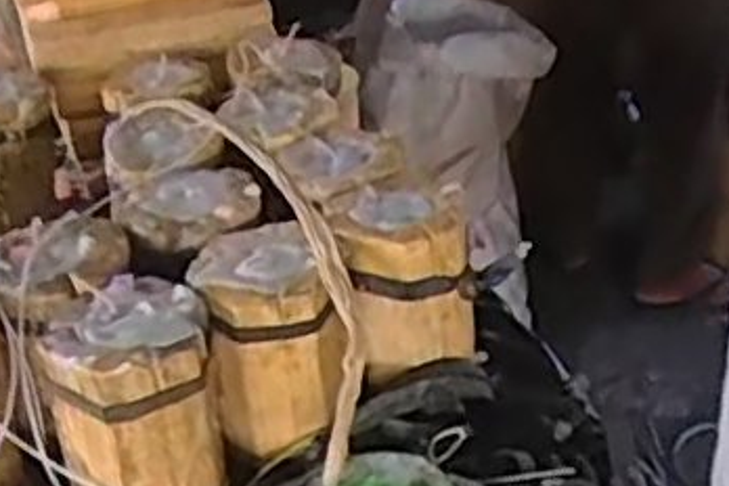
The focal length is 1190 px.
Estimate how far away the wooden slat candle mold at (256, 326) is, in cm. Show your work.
Edges: (241, 230), (296, 446)
Actual size ≈ 13.6 cm
Apparent size = √((296 − 241)² + (446 − 230)²) = 223 px
Depth = focal length × actual size / apparent size = 1190 × 13.6 / 223 = 72.6 cm
